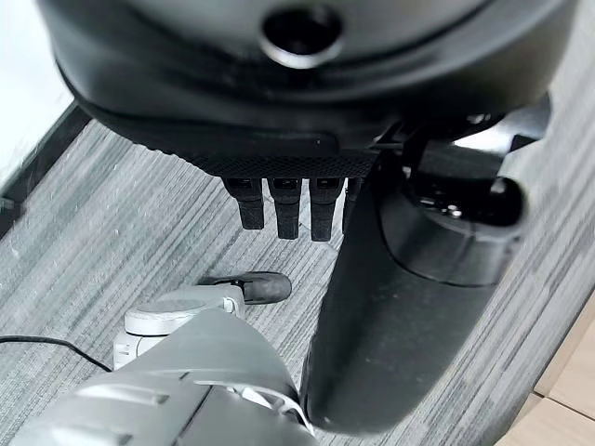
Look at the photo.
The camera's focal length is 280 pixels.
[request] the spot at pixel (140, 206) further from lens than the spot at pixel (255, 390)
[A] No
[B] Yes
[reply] B
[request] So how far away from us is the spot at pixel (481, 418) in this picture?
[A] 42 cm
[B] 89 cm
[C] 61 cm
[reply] C
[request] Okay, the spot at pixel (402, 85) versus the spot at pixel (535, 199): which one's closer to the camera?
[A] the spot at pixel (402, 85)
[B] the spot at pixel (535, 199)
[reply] A
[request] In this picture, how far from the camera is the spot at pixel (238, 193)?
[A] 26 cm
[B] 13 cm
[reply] B
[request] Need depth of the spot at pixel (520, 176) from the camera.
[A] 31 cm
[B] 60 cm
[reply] B
